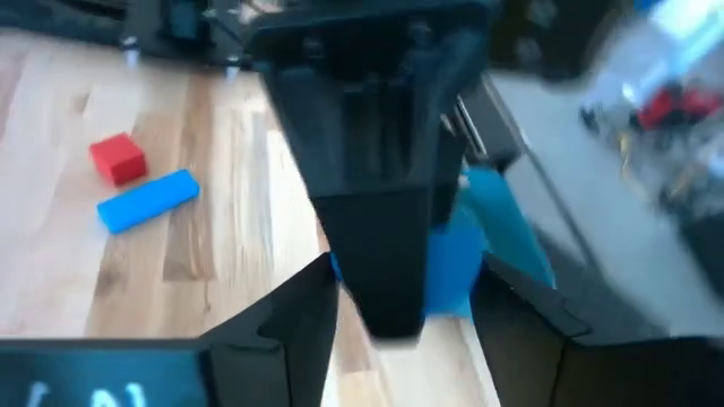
Operator: How do pixel (234, 380) and the block located at (455, 271) compare, which is closer to the camera?
Robot: Pixel (234, 380).
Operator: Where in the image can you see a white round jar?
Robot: The camera can't see the white round jar from here.
